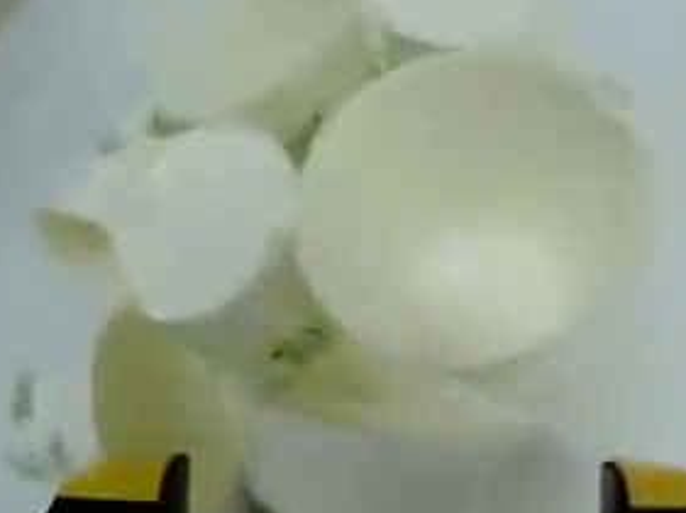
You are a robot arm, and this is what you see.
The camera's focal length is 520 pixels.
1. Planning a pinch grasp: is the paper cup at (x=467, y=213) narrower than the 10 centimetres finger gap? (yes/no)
yes
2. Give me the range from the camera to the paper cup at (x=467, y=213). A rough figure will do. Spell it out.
ten centimetres
